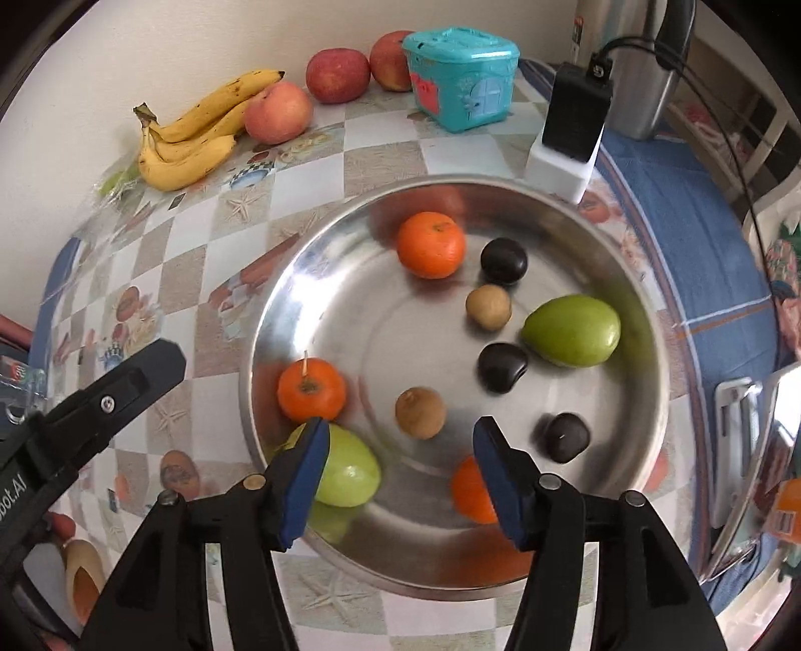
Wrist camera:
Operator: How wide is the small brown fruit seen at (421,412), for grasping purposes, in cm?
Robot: 2.5 cm
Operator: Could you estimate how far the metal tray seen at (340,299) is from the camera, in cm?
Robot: 18.6 cm
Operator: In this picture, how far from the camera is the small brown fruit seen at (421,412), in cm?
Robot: 14.3 cm
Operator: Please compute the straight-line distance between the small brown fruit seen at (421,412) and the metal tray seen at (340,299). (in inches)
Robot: 3.4 in
